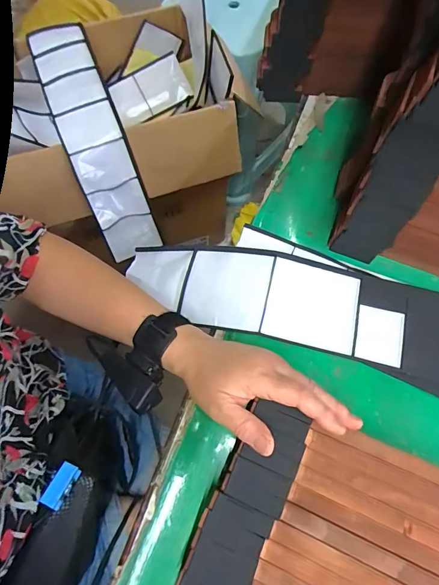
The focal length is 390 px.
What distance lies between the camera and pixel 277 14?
0.46 metres

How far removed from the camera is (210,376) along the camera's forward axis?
0.33 metres

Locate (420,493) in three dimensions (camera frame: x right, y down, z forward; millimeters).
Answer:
(162, 162, 315)

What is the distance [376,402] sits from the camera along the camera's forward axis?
395 mm

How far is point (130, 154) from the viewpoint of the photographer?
64.6 cm

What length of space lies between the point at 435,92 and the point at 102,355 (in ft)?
1.18

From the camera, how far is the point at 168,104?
840 millimetres

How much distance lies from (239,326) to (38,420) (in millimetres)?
242

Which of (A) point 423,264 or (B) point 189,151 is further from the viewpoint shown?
(B) point 189,151

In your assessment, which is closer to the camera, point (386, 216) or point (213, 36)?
point (386, 216)

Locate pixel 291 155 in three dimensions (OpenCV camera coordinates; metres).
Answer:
(0.093, -0.177, 0.504)

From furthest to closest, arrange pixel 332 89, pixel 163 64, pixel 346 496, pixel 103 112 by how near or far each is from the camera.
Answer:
pixel 163 64, pixel 103 112, pixel 332 89, pixel 346 496

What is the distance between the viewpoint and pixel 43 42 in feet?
2.24

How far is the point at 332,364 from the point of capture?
15.90 inches

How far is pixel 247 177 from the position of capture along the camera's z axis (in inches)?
45.88

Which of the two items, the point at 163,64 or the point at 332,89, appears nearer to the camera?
the point at 332,89

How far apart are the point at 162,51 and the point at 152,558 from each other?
0.88 meters

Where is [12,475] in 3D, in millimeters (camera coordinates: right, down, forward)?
(-194, 172, 367)

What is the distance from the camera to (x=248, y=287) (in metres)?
0.43

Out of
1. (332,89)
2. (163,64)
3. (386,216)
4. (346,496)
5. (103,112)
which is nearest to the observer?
(346,496)

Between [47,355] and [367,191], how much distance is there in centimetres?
41.3

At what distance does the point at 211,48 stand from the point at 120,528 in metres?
0.75

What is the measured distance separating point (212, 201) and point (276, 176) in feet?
1.45
